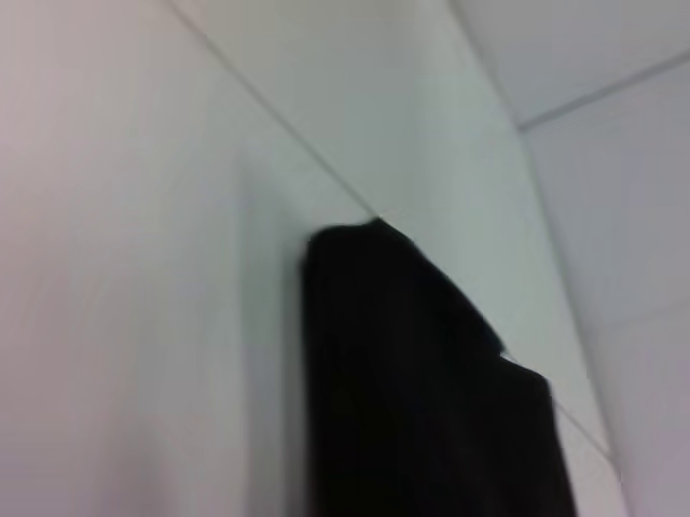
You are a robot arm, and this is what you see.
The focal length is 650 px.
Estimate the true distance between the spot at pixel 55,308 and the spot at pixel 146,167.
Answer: 72 millimeters.
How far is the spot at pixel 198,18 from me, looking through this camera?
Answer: 302 millimeters.
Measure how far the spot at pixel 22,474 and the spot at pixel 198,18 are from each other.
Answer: 220 millimeters.
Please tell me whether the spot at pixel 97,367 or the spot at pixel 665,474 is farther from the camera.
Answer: The spot at pixel 665,474.
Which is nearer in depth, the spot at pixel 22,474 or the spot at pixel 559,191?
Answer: The spot at pixel 22,474.
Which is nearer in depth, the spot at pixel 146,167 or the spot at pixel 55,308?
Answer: The spot at pixel 55,308.
